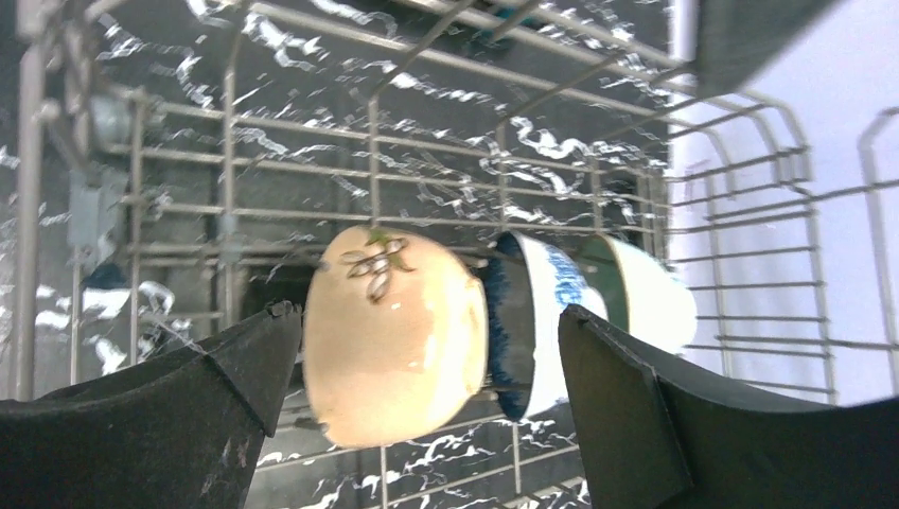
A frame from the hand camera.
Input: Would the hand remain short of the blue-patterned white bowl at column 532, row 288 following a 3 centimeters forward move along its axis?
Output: yes
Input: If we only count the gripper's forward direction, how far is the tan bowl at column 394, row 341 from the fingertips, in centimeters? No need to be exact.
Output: 2 centimeters
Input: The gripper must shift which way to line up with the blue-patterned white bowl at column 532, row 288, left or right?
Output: right
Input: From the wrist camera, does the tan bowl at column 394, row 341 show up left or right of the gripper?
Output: left
